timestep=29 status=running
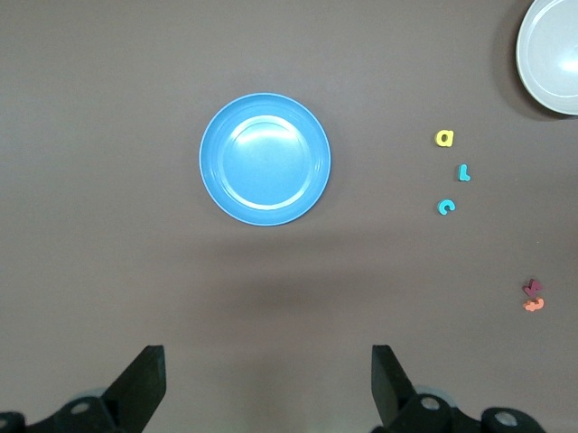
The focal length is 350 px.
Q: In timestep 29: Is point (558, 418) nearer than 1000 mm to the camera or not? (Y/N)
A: Y
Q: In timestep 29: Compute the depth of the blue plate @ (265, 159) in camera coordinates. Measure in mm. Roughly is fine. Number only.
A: 541
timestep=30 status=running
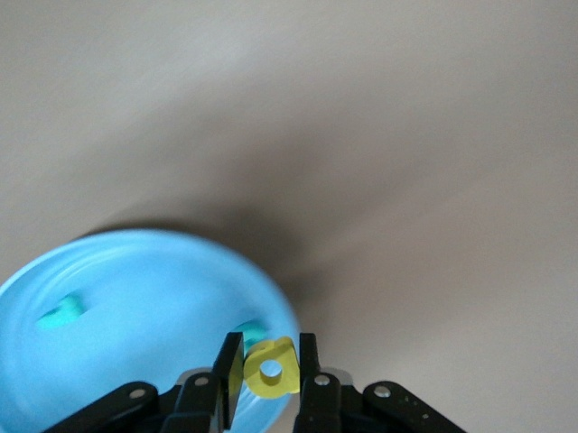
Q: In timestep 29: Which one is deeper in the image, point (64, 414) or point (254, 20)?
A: point (254, 20)
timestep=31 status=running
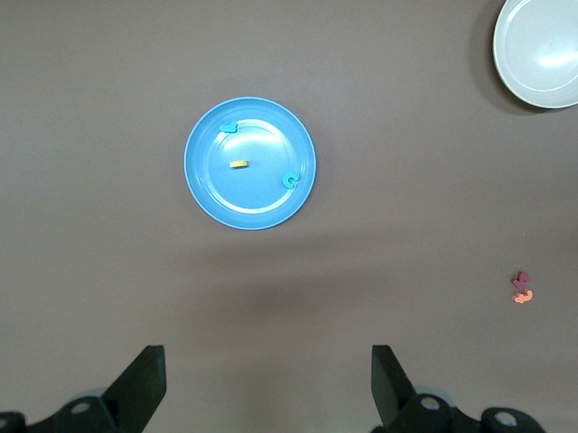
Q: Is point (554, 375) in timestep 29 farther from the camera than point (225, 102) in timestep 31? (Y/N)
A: Y
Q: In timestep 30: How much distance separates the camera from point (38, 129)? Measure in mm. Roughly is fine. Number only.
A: 194
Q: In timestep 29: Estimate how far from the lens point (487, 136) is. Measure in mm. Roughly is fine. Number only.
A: 543
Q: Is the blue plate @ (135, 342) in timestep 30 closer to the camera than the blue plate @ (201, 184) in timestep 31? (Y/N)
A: Y
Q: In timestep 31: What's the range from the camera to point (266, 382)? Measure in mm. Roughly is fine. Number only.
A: 605
